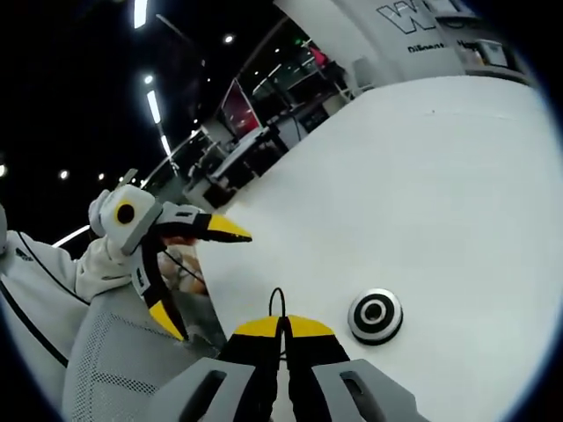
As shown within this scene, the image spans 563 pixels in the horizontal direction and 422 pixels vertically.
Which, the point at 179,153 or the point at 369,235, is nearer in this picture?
the point at 369,235

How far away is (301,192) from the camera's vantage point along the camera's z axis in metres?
0.35

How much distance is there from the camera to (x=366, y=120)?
17.65 inches

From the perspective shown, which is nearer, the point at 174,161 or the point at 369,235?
the point at 369,235

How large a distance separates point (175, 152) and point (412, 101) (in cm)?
487.8

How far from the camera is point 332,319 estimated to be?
148mm

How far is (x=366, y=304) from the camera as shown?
0.12 m

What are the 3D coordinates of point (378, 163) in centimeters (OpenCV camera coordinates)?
(15.7, -10.3, 27.0)

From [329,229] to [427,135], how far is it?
0.26m

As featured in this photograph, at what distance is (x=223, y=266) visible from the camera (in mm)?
335

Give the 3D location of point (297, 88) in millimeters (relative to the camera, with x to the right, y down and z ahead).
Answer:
(249, -2490, 2731)

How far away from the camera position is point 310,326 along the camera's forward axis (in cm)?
8.5

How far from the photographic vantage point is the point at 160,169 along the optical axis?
386.4cm

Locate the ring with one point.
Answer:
[279, 303]

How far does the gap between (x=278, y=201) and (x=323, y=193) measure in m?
0.12

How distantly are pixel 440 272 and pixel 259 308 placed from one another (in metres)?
0.20

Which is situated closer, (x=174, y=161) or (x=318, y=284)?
(x=318, y=284)

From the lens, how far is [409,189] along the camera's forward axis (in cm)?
19.3
